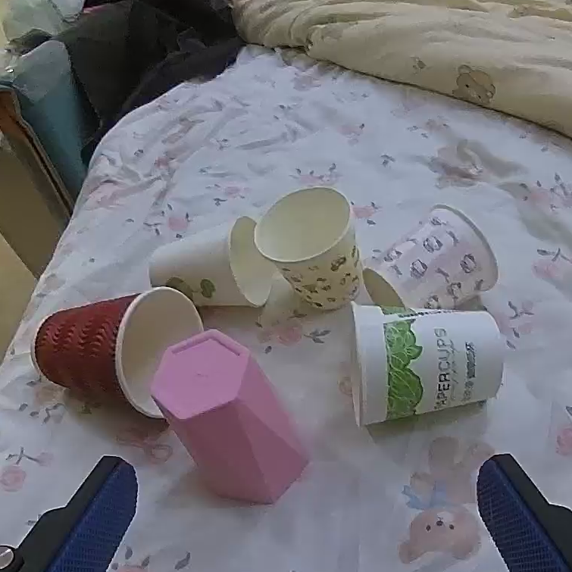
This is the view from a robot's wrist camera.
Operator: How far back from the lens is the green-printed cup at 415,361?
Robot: 0.235 metres
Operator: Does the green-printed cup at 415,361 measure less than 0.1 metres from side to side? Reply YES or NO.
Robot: YES
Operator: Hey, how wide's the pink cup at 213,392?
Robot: 0.053 metres
